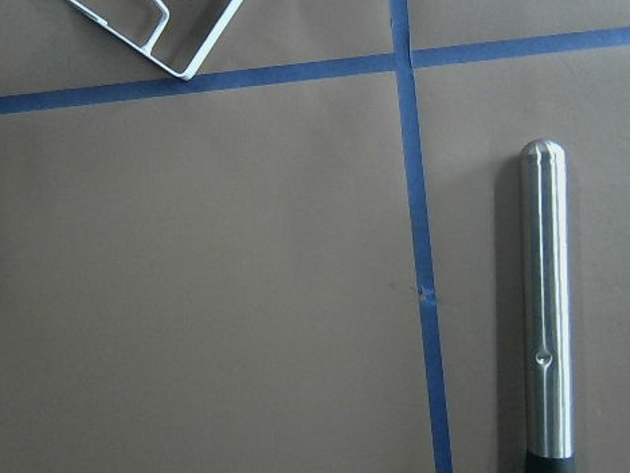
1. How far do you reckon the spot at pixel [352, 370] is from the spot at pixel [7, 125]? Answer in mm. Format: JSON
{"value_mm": 239}
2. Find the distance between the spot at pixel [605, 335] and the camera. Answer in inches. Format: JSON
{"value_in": 14.2}
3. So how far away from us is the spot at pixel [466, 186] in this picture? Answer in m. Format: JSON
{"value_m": 0.351}
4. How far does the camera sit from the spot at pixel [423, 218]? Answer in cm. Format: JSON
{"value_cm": 35.3}
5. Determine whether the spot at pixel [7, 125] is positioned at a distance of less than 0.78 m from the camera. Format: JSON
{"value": true}
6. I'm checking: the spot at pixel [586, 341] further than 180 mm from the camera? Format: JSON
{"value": true}
